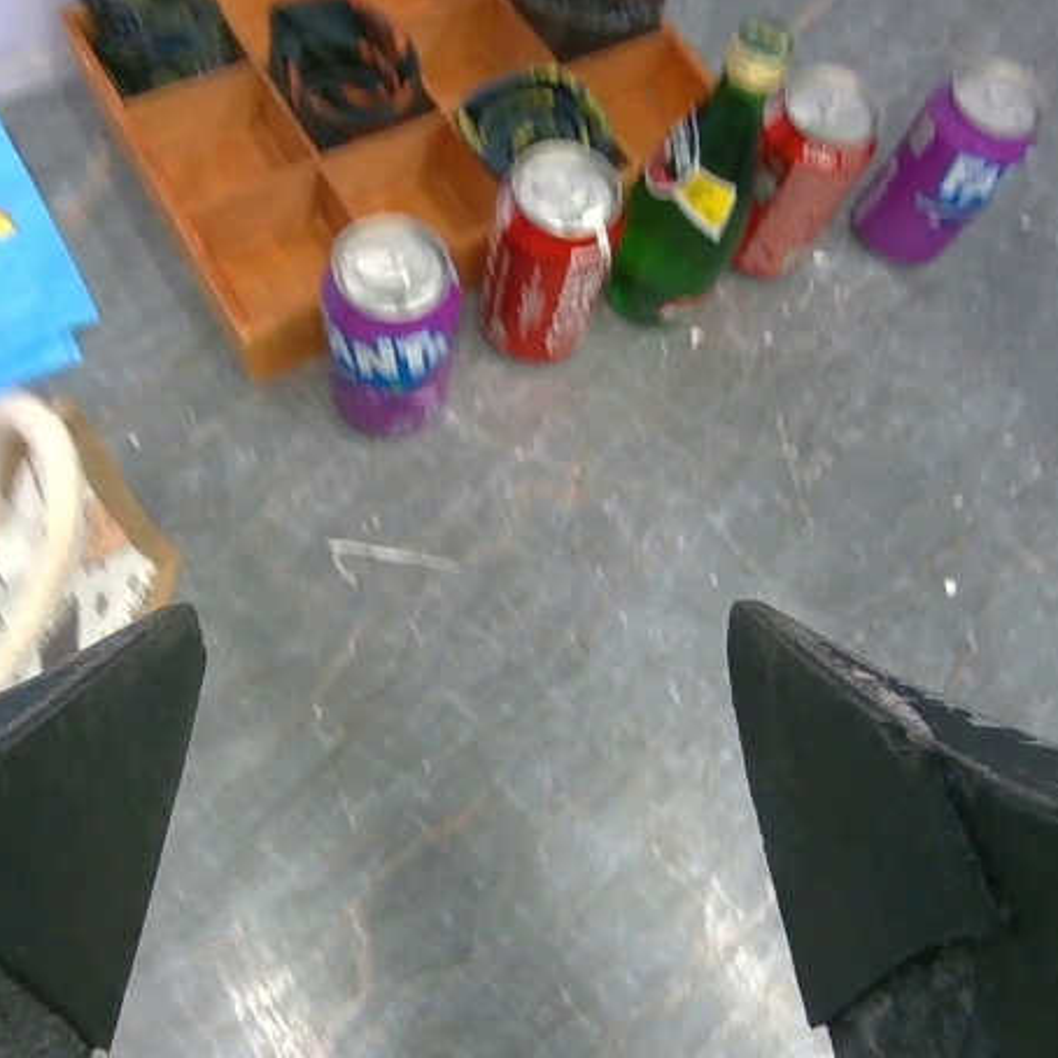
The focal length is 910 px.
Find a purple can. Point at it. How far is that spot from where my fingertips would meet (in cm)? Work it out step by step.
Where the fingertips would meet: pixel (458, 614), depth ≈ 14.9 cm
Purple can: pixel (975, 131), depth ≈ 49.2 cm
Ahead = object depth - fingertip depth = 49.2 - 14.9 = 34.3 cm
Right of the fingertips ≈ 27.6 cm
Down from the fingertips ≈ -21.9 cm
Total distance = sqrt(ahead^2 + right^2 + down^2) = sqrt(34.3^2 + 27.6^2 + (-21.9)^2) = 49.2 cm
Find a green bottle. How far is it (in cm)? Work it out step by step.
Position in the image: (688, 206)
Edges: (656, 157), (754, 187)
Size in pixels = sqrt((754 - 656)^2 + (187 - 157)^2) = 102 px
True size ≈ 5.1 cm
Distance from the camera = focal length * true size / size in pixels = 910 * 5.1 / 102 = 45.5 cm
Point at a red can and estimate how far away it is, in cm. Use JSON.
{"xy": [560, 208], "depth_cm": 43.5}
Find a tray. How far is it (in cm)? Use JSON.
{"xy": [255, 206], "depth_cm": 51.7}
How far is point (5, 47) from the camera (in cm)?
56.3
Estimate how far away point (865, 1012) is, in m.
0.10
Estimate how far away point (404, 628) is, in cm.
46.3
